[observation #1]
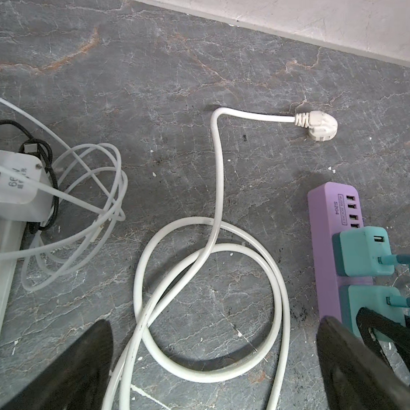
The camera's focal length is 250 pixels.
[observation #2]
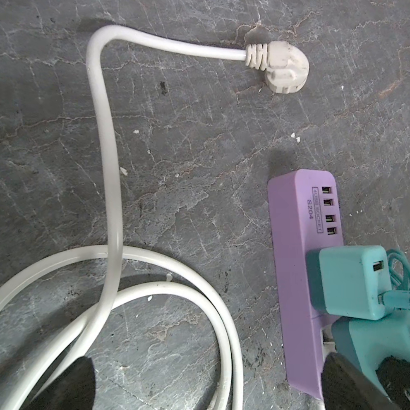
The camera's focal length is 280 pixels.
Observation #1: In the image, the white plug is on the right.
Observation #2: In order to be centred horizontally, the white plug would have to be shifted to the left.
